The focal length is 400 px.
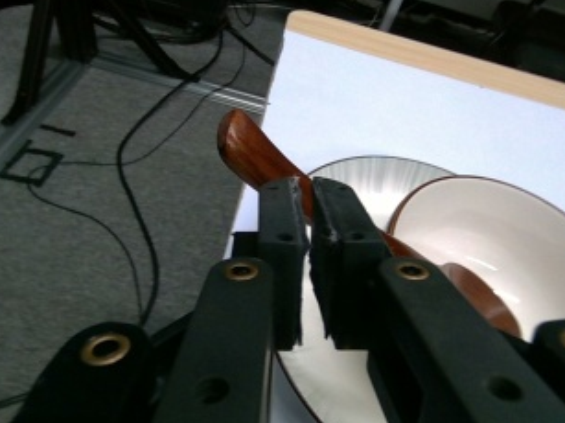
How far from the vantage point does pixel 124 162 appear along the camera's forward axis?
106.8 centimetres

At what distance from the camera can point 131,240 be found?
3.047 ft

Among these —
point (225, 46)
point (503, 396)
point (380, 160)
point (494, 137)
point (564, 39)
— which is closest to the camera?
point (503, 396)

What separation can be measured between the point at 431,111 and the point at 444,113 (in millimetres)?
12

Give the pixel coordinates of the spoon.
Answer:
(247, 149)

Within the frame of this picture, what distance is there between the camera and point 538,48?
40.76 inches

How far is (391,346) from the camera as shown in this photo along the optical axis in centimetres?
7.3

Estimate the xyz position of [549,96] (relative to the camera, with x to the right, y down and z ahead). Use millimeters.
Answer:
(293, -127, 441)

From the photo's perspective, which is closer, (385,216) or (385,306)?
(385,306)

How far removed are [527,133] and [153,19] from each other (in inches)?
59.45

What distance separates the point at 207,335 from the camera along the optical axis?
5.9cm

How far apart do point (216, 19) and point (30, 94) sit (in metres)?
0.723

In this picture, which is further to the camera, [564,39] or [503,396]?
[564,39]

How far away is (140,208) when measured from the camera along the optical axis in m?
0.989

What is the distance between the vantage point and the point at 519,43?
105.5 cm

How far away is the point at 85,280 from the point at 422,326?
35.95 inches

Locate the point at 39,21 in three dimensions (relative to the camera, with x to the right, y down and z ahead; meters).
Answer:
(-0.644, -0.505, 1.041)

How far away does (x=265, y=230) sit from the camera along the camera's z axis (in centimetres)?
8.5
